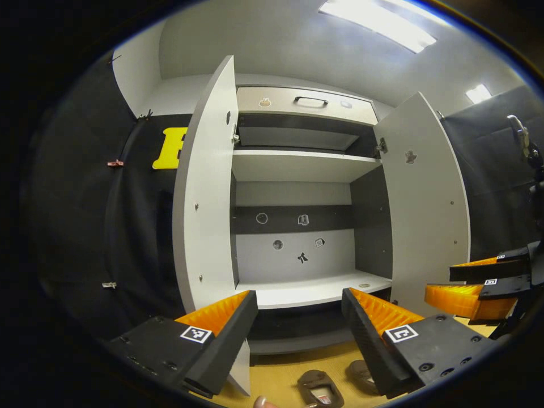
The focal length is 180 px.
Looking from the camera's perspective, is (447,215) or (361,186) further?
(361,186)

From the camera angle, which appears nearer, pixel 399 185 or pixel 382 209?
pixel 399 185

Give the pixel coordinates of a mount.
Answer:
(540, 186)

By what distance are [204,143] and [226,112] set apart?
0.17 m

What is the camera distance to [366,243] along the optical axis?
0.60m

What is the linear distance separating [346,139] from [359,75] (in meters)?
1.13

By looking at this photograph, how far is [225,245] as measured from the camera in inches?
14.93

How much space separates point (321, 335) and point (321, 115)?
0.85 metres

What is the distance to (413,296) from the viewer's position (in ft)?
1.04

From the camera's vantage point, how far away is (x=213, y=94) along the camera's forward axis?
0.755 ft

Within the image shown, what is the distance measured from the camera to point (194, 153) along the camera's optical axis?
201mm

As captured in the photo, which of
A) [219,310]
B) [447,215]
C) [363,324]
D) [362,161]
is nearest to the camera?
[363,324]

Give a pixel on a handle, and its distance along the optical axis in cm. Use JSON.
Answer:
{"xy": [310, 101], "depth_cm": 54.7}

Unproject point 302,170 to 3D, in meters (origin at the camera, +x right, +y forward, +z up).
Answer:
(0.105, 0.626, 0.134)

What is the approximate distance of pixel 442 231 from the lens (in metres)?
0.27

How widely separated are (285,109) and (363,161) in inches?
12.75

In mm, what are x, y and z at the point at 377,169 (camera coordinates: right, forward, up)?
(359, 537, 139)

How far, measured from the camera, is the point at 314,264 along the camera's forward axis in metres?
0.68

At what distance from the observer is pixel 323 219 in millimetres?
718
